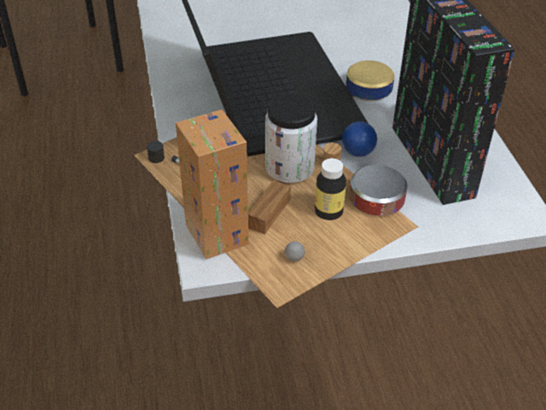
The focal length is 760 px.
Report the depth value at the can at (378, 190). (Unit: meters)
1.13 m

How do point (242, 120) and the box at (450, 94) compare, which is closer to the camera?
the box at (450, 94)

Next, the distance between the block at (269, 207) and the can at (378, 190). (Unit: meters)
0.16 m

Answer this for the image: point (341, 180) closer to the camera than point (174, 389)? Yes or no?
yes

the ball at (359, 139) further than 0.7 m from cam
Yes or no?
yes

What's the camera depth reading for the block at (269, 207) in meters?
1.11 m

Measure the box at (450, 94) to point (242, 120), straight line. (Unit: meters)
0.38 m

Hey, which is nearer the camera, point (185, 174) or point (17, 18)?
point (185, 174)

